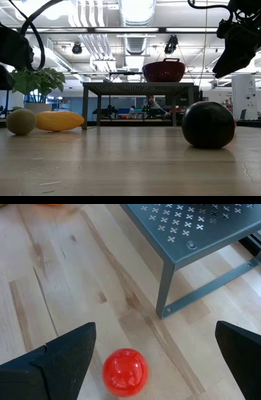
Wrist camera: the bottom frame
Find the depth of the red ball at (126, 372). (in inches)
Its depth is about 7.7 in.
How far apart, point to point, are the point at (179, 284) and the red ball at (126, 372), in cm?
Somewhere around 16.5 cm.
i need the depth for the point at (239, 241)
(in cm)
About 32.1 cm.
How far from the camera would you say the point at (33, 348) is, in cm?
The point at (33, 348) sits about 25.6 cm away.
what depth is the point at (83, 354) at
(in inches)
It's about 3.5 in away.
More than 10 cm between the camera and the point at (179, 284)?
yes
